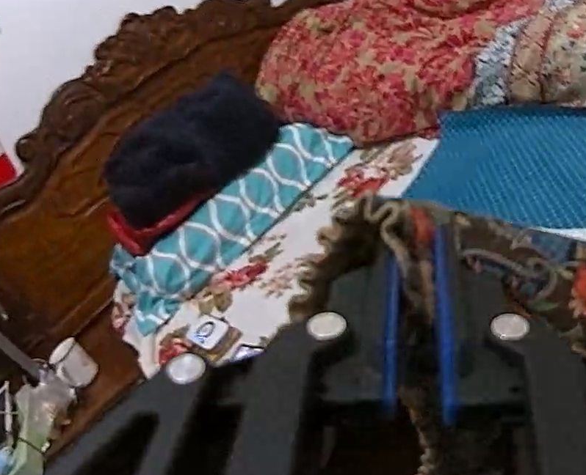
Measure the straight-line distance from the point at (58,308) to the point at (552,134). Use inches.
Approx. 54.1 inches
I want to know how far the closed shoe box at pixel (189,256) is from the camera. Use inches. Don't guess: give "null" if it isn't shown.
null
Where in the image do you see a rolled red floral quilt, and how far from the camera (in inches)? Don't guess: give "null" if it isn't shown.
(407,52), 38.5 inches
Where in the image do you see a carved headboard, and how far from the camera (in inches)? Don't guess: give "null" if it isn't shown.
(62,199), 48.0 inches
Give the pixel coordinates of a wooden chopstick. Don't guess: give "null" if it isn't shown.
null
